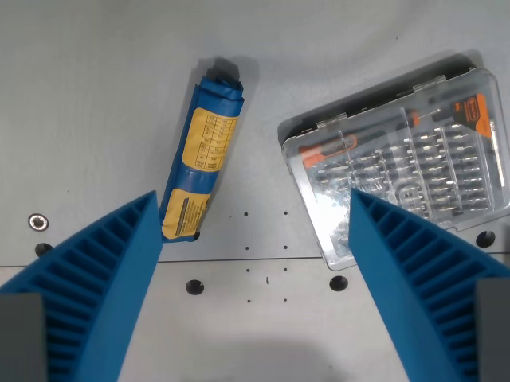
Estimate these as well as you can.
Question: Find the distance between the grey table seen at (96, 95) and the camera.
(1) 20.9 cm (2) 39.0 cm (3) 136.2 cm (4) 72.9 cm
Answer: 2

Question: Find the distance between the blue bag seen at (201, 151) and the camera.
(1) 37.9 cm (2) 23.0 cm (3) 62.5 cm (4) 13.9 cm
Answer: 1

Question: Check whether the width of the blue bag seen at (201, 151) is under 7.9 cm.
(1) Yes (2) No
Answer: 1

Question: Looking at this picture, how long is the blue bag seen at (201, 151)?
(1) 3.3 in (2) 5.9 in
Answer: 2

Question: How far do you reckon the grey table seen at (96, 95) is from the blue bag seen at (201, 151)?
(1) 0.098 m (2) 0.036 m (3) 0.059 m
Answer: 1

